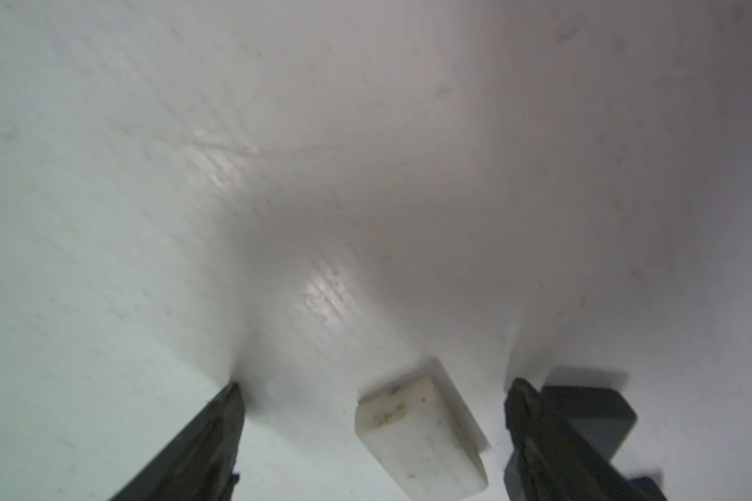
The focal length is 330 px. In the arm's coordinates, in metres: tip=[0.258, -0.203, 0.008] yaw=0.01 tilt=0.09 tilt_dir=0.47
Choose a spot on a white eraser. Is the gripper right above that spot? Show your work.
White eraser: at (420, 439)
Going straight down, the gripper lands at: (376, 397)
Offset right in the picture ≈ 0.012 m
Offset up in the picture ≈ -0.008 m
Picture right, in the arm's axes = (cos(yaw), sin(yaw)) = (cos(0.01), sin(0.01)) = (1.000, 0.010)
Picture up, in the arm's axes = (-sin(yaw), cos(yaw)) = (-0.010, 1.000)
Move = offset right · picture right + offset up · picture up = 0.012 · (1.000, 0.010) + (-0.008) · (-0.010, 1.000) = (0.012, -0.008) m
Target = tip + move = (0.258, -0.203) + (0.012, -0.008) = (0.270, -0.211) m
Length of the move = √(0.012² + (-0.008)²) = 0.014 m
Lined up (within 0.02 m)? 0.014 < 0.02, so yes
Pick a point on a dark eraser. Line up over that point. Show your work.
Dark eraser: at (592, 414)
Going straight down, the gripper lands at: (376, 397)
Offset right in the picture ≈ 0.061 m
Offset up in the picture ≈ -0.003 m
Picture right, in the arm's axes = (cos(yaw), sin(yaw)) = (cos(0.01), sin(0.01)) = (1.000, 0.010)
Picture up, in the arm's axes = (-sin(yaw), cos(yaw)) = (-0.010, 1.000)
Move = offset right · picture right + offset up · picture up = 0.061 · (1.000, 0.010) + (-0.003) · (-0.010, 1.000) = (0.061, -0.002) m
Target = tip + move = (0.258, -0.203) + (0.061, -0.002) = (0.319, -0.205) m
Length of the move = √(0.061² + (-0.002)²) = 0.061 m
Lined up before the move (within 0.02 m)? 0.061 ≥ 0.02, so no
